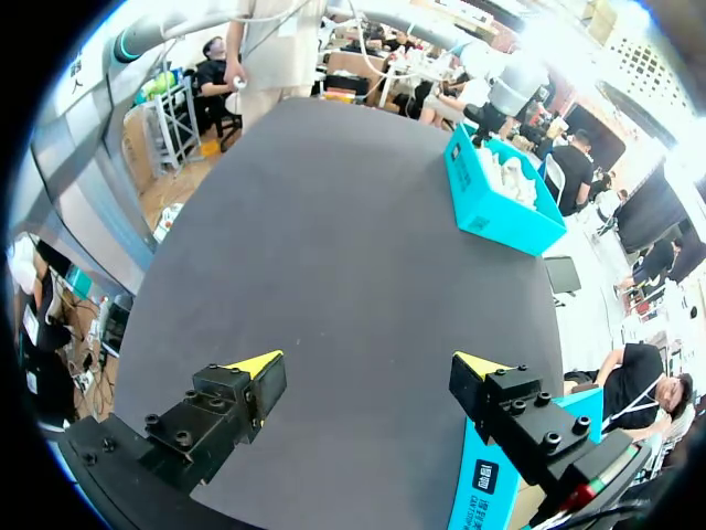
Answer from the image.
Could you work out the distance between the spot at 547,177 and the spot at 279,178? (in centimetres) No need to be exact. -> Just about 216 cm.
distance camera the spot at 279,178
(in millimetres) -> Maybe 481 mm.
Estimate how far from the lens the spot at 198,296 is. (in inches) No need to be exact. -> That's 13 in.
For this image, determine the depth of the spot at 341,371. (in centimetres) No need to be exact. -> The depth is 32 cm.
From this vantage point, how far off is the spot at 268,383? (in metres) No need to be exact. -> The spot at 268,383 sits about 0.09 m away.
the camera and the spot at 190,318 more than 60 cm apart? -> No
